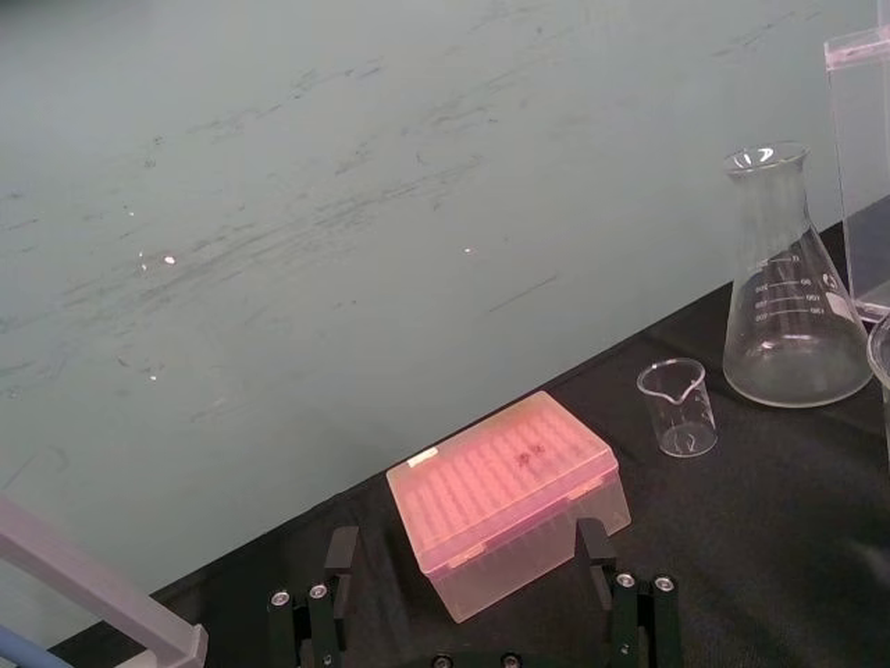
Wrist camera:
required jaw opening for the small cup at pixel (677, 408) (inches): 1.3
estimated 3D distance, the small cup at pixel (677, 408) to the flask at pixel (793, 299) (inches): 3.5
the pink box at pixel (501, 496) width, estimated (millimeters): 113
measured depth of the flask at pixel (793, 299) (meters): 0.306
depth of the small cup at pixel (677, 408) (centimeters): 31.4
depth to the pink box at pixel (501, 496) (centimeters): 29.5
